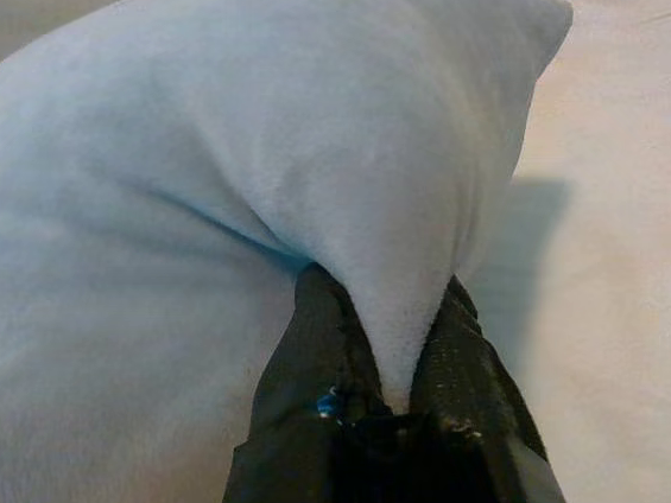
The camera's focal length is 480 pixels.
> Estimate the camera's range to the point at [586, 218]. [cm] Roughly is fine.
about 34 cm
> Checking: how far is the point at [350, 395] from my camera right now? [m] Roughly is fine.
about 0.06 m
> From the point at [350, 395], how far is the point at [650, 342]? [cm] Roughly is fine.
about 26 cm
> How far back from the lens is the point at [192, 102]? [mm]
about 102 mm
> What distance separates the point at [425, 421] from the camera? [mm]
about 61 mm
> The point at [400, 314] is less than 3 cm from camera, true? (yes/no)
no
